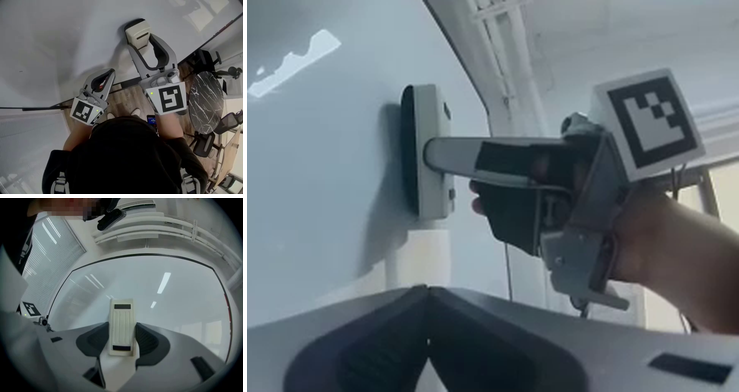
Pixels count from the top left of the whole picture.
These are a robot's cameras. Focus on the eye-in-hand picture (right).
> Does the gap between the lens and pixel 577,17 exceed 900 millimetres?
Yes.
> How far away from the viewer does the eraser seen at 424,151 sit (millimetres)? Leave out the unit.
175
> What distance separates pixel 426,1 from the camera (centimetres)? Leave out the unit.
34.3
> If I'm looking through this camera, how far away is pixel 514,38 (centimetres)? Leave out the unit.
170.4
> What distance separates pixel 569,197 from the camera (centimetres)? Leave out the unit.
17.3
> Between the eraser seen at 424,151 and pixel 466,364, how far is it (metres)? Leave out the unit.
0.138
